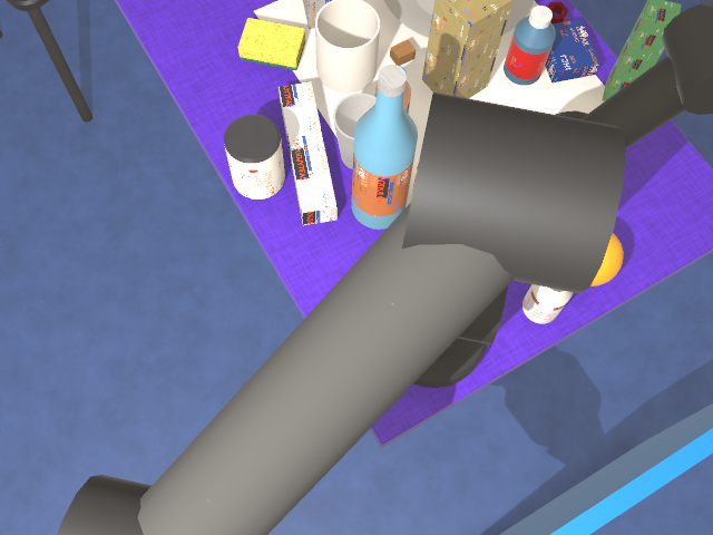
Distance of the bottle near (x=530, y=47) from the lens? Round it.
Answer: I'd say 1.2 m.
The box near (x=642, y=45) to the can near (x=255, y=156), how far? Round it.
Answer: Roughly 0.5 m in a straight line.
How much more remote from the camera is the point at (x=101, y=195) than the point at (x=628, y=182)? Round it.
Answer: by 0.9 m
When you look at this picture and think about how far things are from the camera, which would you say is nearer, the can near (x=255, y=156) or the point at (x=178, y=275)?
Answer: Looks like the can near (x=255, y=156).
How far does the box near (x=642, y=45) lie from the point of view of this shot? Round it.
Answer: 1.1 m.
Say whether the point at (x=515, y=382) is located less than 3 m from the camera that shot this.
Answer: yes
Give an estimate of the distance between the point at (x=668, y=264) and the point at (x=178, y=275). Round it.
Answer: Somewhere around 1.2 m.
